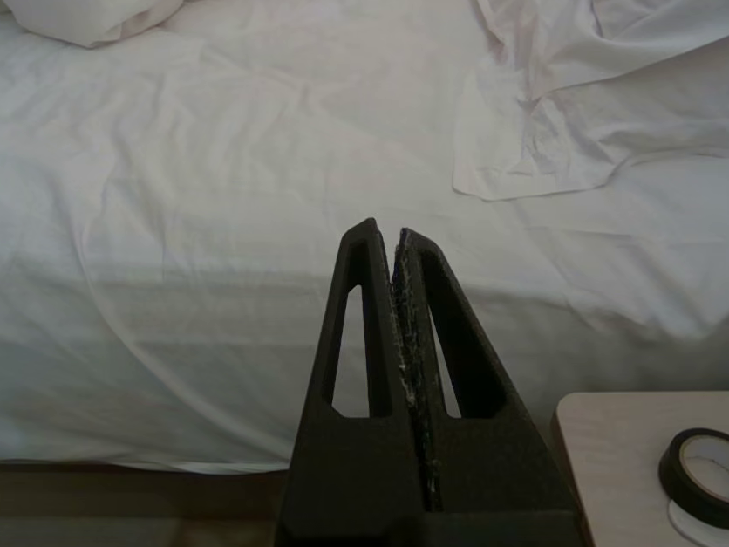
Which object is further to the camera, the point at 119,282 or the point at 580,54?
the point at 580,54

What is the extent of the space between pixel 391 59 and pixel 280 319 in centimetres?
34.2

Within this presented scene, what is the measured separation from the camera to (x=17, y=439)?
1.650ft

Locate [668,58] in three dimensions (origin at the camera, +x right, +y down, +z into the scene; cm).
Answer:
(22.0, -15.7, 41.5)

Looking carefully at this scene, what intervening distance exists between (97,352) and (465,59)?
0.457 m

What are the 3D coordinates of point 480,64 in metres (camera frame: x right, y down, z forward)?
(0.118, -0.214, 0.583)

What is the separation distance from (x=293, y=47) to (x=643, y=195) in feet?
1.370

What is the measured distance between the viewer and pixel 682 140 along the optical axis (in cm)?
44.2

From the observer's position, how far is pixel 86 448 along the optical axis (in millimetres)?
511

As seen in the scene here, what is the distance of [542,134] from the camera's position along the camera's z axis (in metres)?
0.452

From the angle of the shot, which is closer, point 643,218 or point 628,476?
point 628,476

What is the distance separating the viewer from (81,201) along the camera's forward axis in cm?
43.1

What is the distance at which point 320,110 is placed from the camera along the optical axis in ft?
1.722

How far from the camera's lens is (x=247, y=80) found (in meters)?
0.575

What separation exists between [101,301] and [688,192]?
1.469 feet

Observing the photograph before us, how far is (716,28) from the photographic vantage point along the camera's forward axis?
407 millimetres

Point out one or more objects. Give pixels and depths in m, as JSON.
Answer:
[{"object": "pale wooden side table", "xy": [620, 442], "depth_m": 0.358}, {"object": "black tape roll", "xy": [718, 479], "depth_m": 0.335}]
